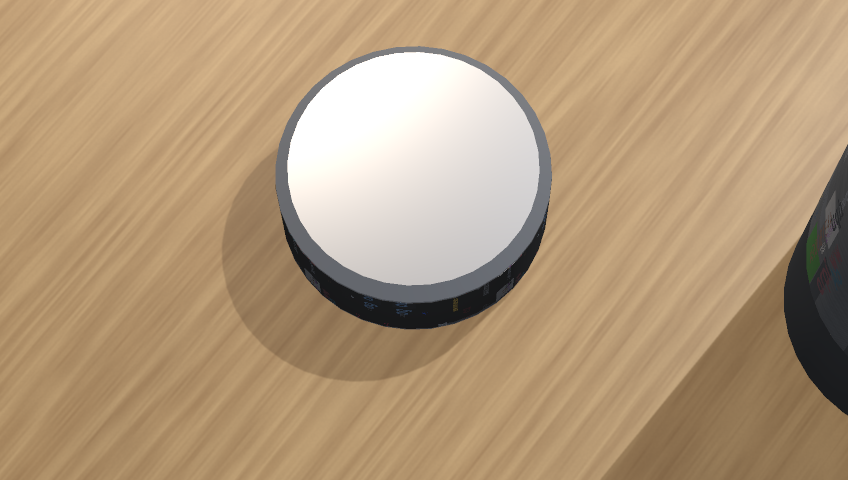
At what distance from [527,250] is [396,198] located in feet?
0.141

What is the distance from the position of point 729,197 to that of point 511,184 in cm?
8.0

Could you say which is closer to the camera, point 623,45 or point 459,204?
point 459,204

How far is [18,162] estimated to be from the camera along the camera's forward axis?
626mm

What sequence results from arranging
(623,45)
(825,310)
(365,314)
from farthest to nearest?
1. (623,45)
2. (365,314)
3. (825,310)

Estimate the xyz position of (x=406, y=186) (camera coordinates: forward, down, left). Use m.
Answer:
(0.585, -0.016, 0.005)

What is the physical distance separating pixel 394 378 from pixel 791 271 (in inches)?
5.04

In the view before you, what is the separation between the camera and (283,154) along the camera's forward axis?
1.939ft

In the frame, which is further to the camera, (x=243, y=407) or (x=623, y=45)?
(x=623, y=45)

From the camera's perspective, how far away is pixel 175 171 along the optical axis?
625mm

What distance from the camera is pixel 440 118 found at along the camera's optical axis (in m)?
0.593

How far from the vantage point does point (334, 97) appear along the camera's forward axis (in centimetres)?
59.5

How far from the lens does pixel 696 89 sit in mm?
634

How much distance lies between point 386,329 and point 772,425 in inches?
4.86

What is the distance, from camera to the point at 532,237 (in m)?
0.583

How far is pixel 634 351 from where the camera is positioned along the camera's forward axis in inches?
23.75

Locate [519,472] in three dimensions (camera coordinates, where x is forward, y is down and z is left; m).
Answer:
(0.590, 0.071, -0.029)
